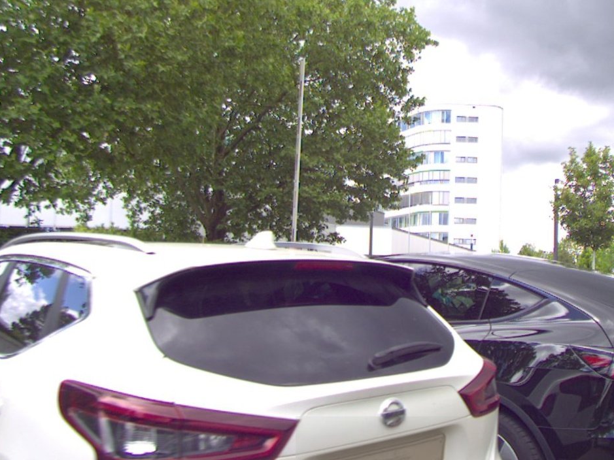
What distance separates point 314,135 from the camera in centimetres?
2327

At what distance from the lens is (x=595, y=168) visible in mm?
19241

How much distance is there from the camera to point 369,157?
2190 centimetres

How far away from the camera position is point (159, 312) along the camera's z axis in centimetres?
202

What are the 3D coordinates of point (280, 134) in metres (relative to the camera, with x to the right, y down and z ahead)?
(-0.90, -3.40, 24.72)

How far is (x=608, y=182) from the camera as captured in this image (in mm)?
18650

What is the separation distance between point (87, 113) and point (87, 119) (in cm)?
11

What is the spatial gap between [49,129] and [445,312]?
1075cm

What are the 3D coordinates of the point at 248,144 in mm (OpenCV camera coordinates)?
(-2453, -3578, 29060)

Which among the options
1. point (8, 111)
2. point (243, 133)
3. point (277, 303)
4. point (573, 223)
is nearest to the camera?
point (277, 303)

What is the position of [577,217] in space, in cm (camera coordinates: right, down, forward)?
(824, -37, 1908)

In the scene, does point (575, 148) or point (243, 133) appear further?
point (243, 133)

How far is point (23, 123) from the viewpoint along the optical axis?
11.8 m

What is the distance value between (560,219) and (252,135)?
11.9 meters

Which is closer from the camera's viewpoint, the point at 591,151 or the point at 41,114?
the point at 41,114

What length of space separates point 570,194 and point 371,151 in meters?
7.60

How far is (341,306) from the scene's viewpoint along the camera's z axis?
240 centimetres

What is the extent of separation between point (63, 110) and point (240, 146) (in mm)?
17378

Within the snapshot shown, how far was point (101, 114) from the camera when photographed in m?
12.2

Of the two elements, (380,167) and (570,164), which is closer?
(570,164)

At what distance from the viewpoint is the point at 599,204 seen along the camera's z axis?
726 inches

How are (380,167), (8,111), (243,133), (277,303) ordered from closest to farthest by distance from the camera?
(277,303)
(8,111)
(380,167)
(243,133)

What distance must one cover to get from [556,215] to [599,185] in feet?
5.02
